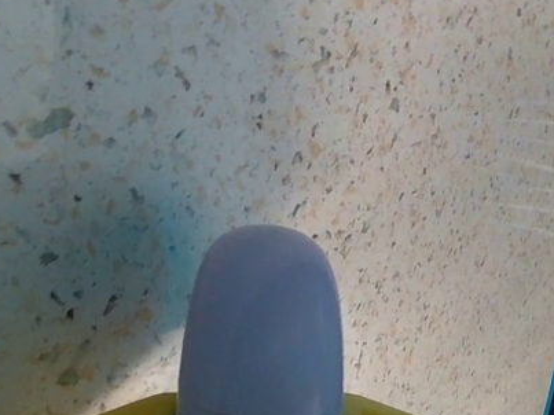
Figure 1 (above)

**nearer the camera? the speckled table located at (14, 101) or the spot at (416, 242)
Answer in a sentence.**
It's the speckled table located at (14, 101).

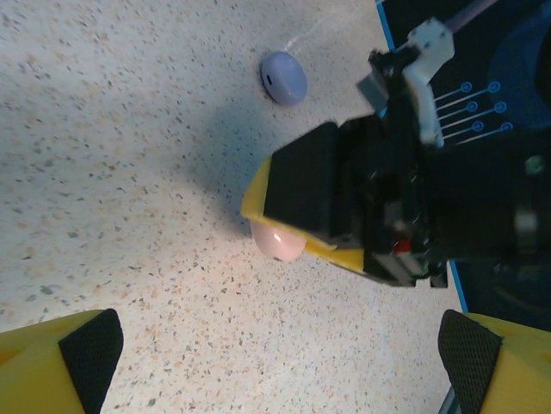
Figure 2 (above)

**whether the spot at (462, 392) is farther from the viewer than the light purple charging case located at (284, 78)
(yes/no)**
No.

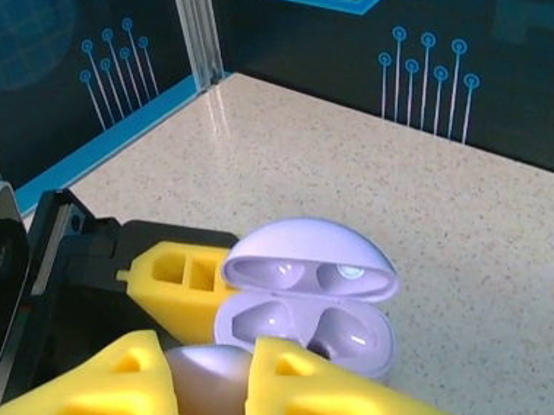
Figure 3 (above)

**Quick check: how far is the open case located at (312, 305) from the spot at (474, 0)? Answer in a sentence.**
It comes to 55.0 centimeters.

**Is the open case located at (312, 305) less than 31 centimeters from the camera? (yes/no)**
Yes.

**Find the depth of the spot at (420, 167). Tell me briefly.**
Around 70.1 centimeters.

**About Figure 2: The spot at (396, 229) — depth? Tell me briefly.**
Depth: 13.4 centimeters.

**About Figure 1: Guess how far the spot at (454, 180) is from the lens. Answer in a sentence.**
It's about 19.6 centimeters away.

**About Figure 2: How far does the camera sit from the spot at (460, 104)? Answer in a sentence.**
Its depth is about 60.0 centimeters.

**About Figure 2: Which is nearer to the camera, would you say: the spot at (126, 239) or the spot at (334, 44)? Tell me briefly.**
The spot at (126, 239), I think.

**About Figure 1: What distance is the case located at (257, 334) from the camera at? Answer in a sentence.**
The camera is 6.6 centimeters from the case located at (257, 334).

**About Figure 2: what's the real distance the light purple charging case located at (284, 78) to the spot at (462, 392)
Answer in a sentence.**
The distance is about 26.0 centimeters.

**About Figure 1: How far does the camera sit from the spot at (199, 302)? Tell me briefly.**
Looks like 7.0 centimeters.

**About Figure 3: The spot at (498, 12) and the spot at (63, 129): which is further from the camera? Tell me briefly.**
the spot at (63, 129)

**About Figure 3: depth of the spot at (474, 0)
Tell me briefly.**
Maybe 61.2 centimeters.

